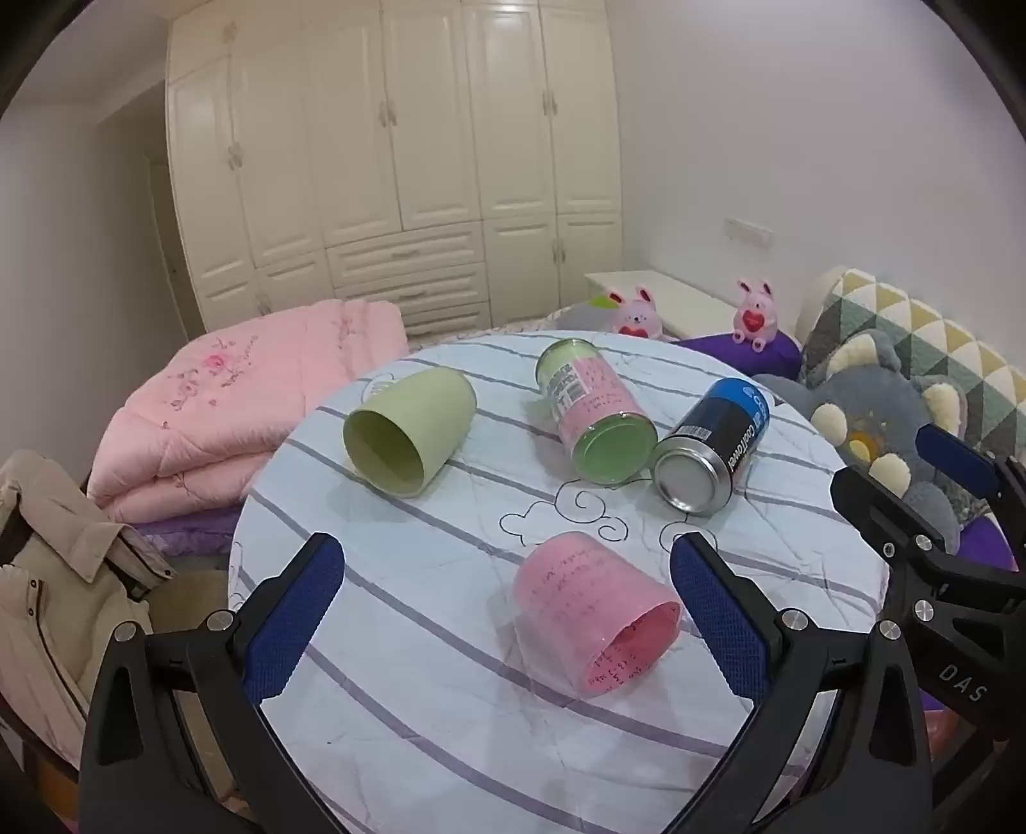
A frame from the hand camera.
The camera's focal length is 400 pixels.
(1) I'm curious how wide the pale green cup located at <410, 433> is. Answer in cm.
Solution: about 7.7 cm
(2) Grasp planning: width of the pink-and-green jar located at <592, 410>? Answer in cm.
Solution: about 6.3 cm
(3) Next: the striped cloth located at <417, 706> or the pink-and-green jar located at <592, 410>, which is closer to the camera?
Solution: the striped cloth
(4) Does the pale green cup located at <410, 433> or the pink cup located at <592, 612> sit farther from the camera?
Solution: the pale green cup
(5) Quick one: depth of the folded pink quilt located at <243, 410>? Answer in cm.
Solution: about 74.5 cm
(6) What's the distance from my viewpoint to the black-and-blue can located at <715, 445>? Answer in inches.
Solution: about 9.0 in
